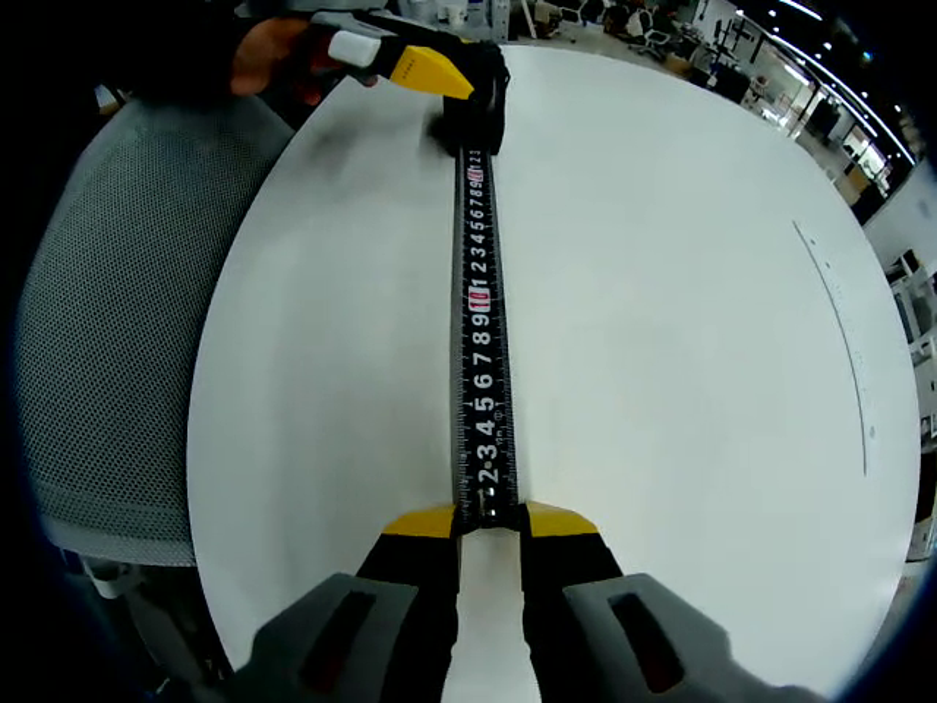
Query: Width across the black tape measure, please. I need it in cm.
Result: 2
